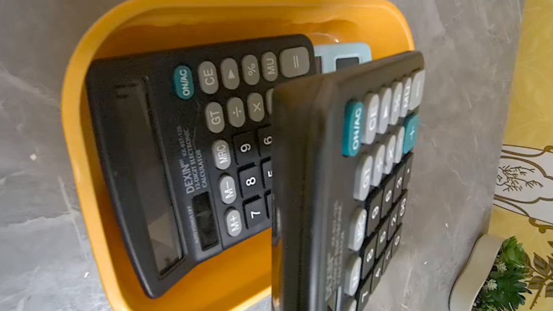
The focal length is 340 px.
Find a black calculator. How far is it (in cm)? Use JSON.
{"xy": [180, 108], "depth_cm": 16.4}
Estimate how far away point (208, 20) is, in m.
0.17
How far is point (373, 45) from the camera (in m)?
0.27
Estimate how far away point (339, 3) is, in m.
0.21
